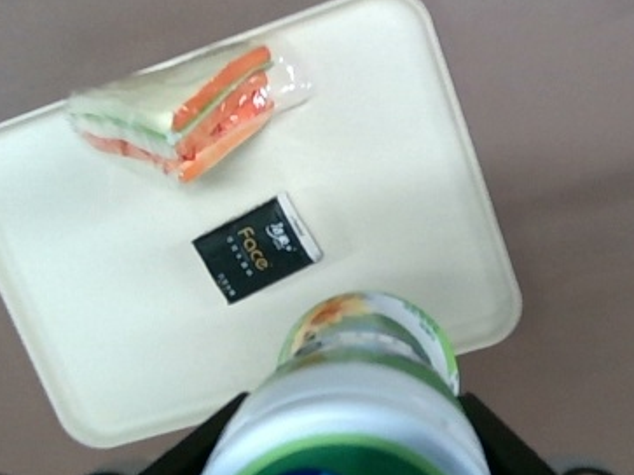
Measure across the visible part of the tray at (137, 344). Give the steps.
Physical size ≈ 38.2 cm
Opposite edges: (8, 306), (472, 151)
Size in the image = √((472 − 8)² + (306 − 151)²) = 489 px
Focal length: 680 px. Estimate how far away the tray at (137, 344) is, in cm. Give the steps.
Distance = focal length × physical size / size in the image = 680 × 38.2 / 489 = 53.1 cm
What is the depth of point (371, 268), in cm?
49.4
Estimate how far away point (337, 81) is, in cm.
47.0
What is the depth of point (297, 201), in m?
0.490
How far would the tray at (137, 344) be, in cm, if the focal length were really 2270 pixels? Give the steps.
Distance = focal length × physical size / size in the image = 2270 × 38.2 / 489 = 177.3 cm
